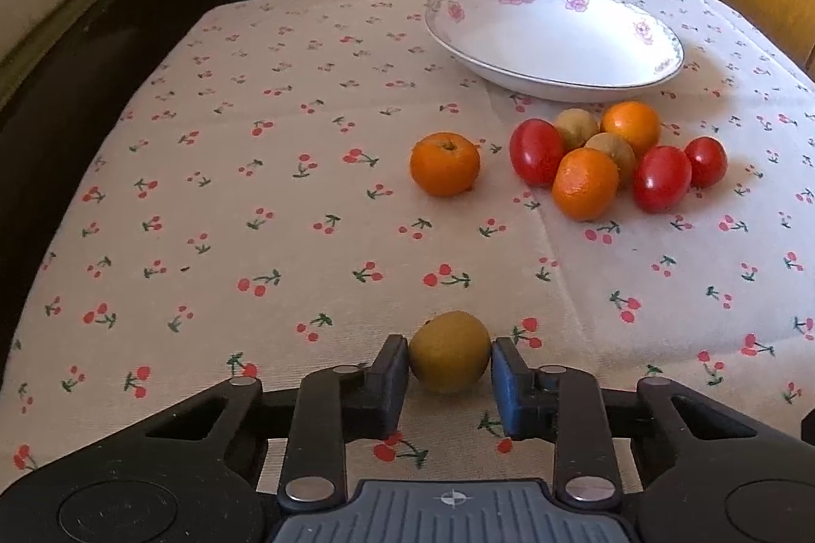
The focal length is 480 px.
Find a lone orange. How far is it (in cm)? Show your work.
Pixel: (445, 164)
Edge pixels: (409, 164), (480, 164)
Apparent span = 480 - 409 = 71 px
True span: about 3.4 cm
Distance = focal length * true span / apparent span = 480 * 3.4 / 71 = 23.0 cm
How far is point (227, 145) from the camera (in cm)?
25.2
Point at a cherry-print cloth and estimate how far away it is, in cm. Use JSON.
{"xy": [264, 204], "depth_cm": 22.5}
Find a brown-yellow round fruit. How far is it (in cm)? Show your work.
Pixel: (450, 351)
Edge pixels: (418, 381), (483, 324)
Apparent span = sqrt((483 - 418)^2 + (381 - 324)^2) = 86 px
True span: about 2.9 cm
Distance = focal length * true span / apparent span = 480 * 2.9 / 86 = 16.2 cm
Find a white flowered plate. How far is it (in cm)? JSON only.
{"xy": [664, 29], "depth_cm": 31.5}
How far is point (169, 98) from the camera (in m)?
0.29
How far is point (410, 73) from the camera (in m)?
0.31
